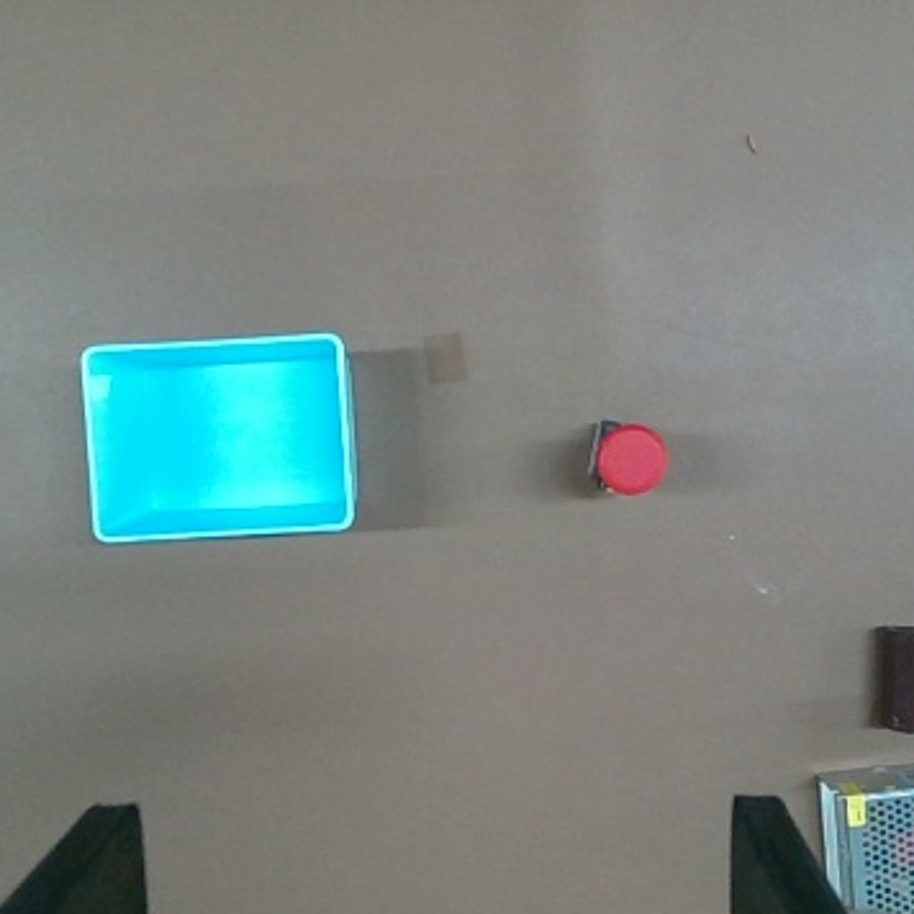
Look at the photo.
- Please report the left/right offset of the red button from the gripper.
- Close to 0.078 meters right.
- tcp to the red button along the approach axis, how far
- Approximately 0.382 meters.
- need the TCP aimed at the red button, camera frame up or down?
- Go up to aim at the red button.
